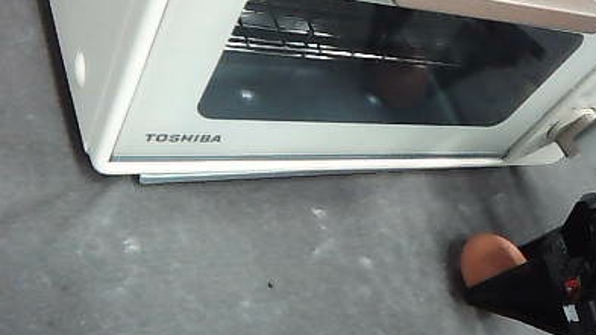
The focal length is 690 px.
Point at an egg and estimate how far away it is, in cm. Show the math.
Position in the image: (489, 253)
Endpoints: (460, 266), (513, 242)
Span in pixels = √((513 - 460)² + (266 - 242)²) = 58 px
Physical span ≈ 3.8 cm
Distance = focal length · physical span / span in pixels = 690 · 3.8 / 58 = 45.2 cm
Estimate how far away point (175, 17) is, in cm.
28.0
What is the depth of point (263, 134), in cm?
38.1
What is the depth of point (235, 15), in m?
0.29
